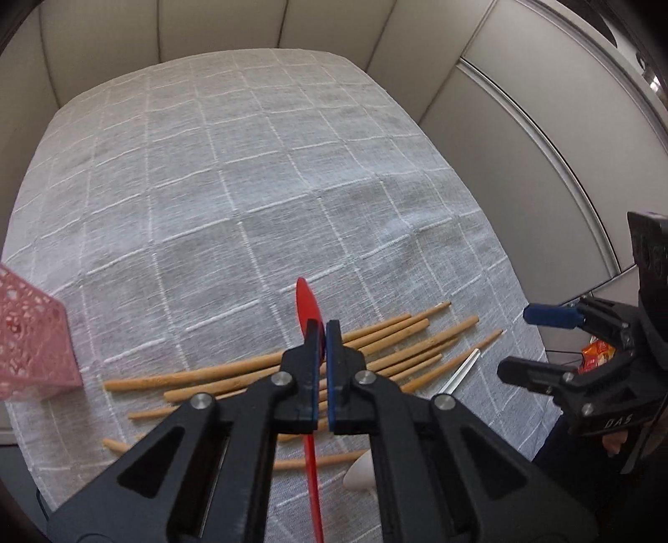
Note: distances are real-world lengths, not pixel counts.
- Euclidean distance the spot at pixel column 338, row 450 to the spot at pixel column 312, row 228: 165 mm.
- depth at the spot at pixel column 487, row 295: 222 mm.
- the spot at pixel column 307, row 186 rearward offset from the spot at pixel column 338, row 450: 79 mm.
